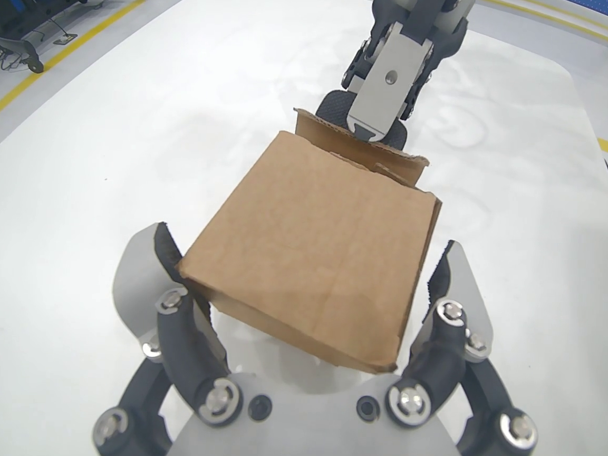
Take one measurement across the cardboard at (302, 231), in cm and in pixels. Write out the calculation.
Real size ≈ 8.5 cm
Edge pixels: (226, 201), (418, 277)
Apparent size = √((418 − 226)² + (277 − 201)²) = 206 px
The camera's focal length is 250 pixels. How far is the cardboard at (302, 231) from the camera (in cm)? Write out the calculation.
Depth = focal length × real size / apparent size = 250 × 8.5 / 206 = 10.3 cm
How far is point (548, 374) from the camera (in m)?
0.157
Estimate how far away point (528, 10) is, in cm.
195.1
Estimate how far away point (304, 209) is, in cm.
10.8
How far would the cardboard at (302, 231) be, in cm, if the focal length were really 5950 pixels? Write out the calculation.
Depth = focal length × real size / apparent size = 5950 × 8.5 / 206 = 245.5 cm
